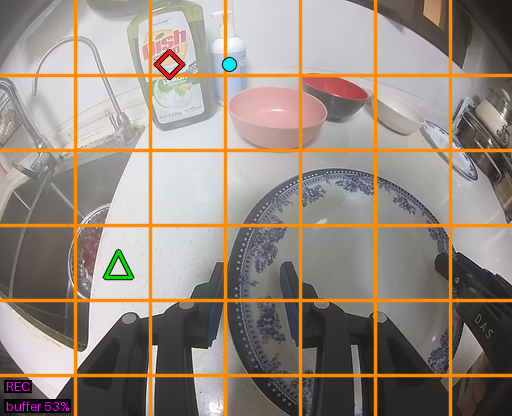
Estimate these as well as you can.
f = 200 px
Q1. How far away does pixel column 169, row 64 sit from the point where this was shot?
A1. Pixel column 169, row 64 is at a depth of 7 inches.

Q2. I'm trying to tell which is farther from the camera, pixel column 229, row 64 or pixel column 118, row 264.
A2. Depth comparison of pixel column 229, row 64 and pixel column 118, row 264: the farther is pixel column 229, row 64.

